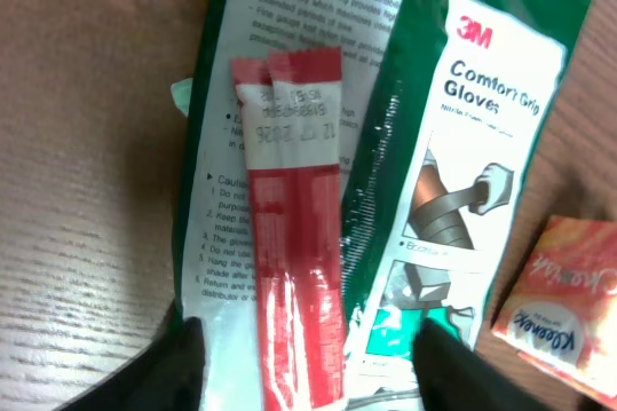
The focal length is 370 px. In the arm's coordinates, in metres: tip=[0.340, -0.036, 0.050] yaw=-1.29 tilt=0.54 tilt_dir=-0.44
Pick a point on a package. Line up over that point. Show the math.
Package: pixel (286, 86)
Going straight down, the gripper lands at: (277, 310)
Offset right in the picture ≈ 0.000 m
Offset up in the picture ≈ 0.066 m
Picture right, in the arm's axes = (cos(yaw), sin(yaw)) = (cos(-1.29), sin(-1.29)) = (0.277, -0.961)
Picture up, in the arm's axes = (-sin(yaw), cos(yaw)) = (0.961, 0.277)
Move = offset right × picture right + offset up × picture up = 0.000 × (0.277, -0.961) + 0.066 × (0.961, 0.277) = (0.063, 0.018) m
New position = tip + move = (0.340, -0.036) + (0.063, 0.018) = (0.403, -0.018) m
Distance to move = √(0.063² + 0.018²) = 0.066 m
Lined up to begin with (within 0.02 m)? 0.066 ≥ 0.02, so no
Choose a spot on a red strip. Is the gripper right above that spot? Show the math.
Red strip: pixel (309, 66)
Going straight down, the gripper lands at: (277, 310)
Offset right in the picture ≈ 0.007 m
Offset up in the picture ≈ 0.073 m
Picture right, in the arm's axes = (cos(yaw), sin(yaw)) = (cos(-1.29), sin(-1.29)) = (0.277, -0.961)
Picture up, in the arm's axes = (-sin(yaw), cos(yaw)) = (0.961, 0.277)
Move = offset right × picture right + offset up × picture up = 0.007 × (0.277, -0.961) + 0.073 × (0.961, 0.277) = (0.072, 0.013) m
New position = tip + move = (0.340, -0.036) + (0.072, 0.013) = (0.412, -0.023) m
Distance to move = √(0.072² + 0.013²) = 0.073 m
Lined up (within 0.02 m)? 0.073 ≥ 0.02, so no
